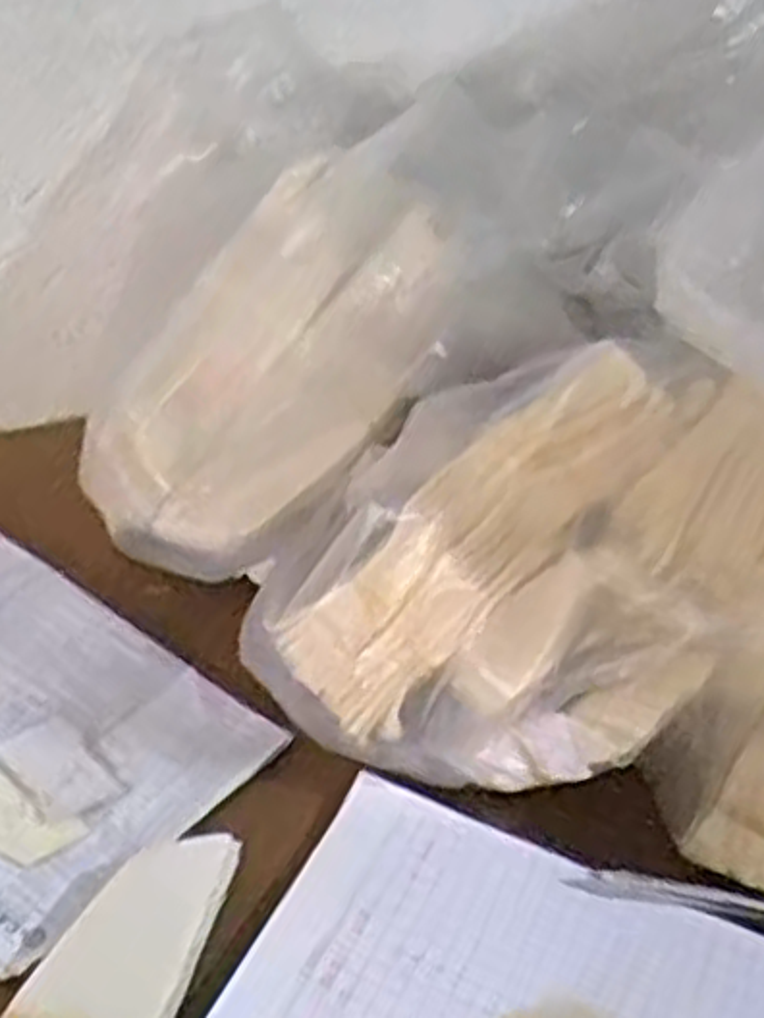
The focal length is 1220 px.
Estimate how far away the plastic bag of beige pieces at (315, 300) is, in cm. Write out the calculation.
Endpoints: (484, 128), (126, 556)
Physical size: about 25.0 cm
Size in the image = sqrt((484 - 126)^2 + (556 - 128)^2) = 558 px
Distance from the camera = focal length * physical size / size in the image = 1220 * 25.0 / 558 = 54.7 cm
